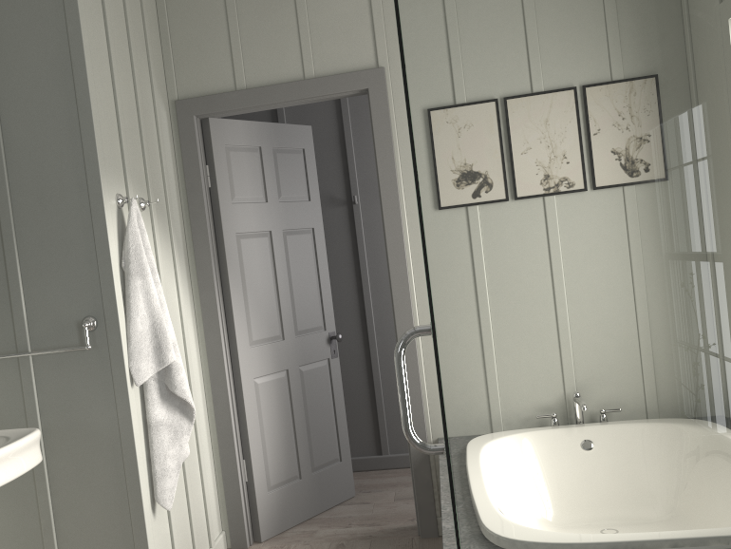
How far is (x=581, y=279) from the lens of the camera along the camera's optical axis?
1047mm

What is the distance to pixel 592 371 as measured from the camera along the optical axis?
1050 mm

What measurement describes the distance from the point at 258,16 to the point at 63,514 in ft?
7.84

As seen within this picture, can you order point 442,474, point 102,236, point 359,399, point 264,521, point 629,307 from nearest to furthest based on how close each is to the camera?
point 629,307, point 102,236, point 442,474, point 264,521, point 359,399

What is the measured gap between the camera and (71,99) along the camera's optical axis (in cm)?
299

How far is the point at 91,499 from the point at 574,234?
2519 mm

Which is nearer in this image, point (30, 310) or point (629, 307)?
point (629, 307)

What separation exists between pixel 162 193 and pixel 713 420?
3.05m

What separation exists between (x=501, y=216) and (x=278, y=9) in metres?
3.17

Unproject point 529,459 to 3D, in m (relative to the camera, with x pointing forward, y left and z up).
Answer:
(1.06, -0.20, -0.23)

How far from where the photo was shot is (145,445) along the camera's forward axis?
10.3 feet

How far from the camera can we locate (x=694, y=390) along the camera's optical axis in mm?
1042

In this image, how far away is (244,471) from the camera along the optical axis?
4081mm

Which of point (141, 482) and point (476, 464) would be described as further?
point (141, 482)

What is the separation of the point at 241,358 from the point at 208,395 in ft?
0.79

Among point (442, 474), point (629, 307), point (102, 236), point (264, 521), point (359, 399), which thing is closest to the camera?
point (629, 307)

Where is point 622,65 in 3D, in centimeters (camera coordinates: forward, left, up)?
(104, -30, 25)

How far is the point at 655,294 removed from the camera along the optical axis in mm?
1043

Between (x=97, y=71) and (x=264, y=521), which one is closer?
(x=97, y=71)

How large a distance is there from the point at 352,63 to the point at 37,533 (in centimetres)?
245

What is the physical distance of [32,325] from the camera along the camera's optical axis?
303 centimetres

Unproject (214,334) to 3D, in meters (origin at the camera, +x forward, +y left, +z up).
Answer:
(4.00, 0.73, -0.29)

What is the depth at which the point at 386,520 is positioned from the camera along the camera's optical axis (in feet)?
14.0
